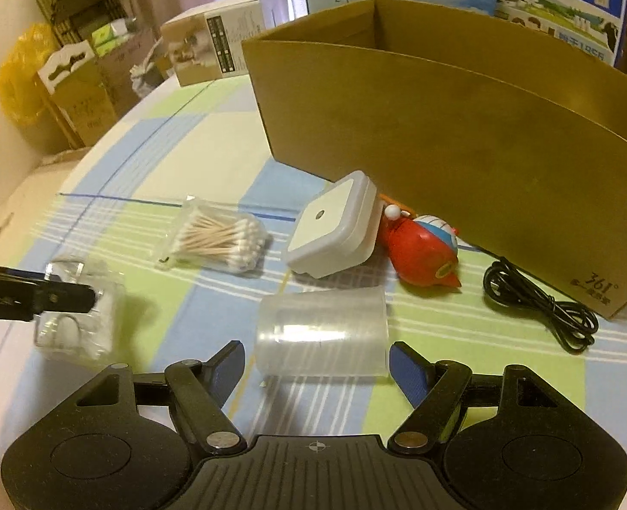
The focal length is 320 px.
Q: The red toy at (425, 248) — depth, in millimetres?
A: 179
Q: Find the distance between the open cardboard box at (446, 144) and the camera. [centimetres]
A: 17.4
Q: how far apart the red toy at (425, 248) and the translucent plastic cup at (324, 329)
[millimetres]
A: 75
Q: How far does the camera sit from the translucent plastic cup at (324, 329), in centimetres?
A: 15.9
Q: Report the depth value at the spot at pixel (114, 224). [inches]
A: 11.6
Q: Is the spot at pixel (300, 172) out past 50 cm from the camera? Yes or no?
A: No
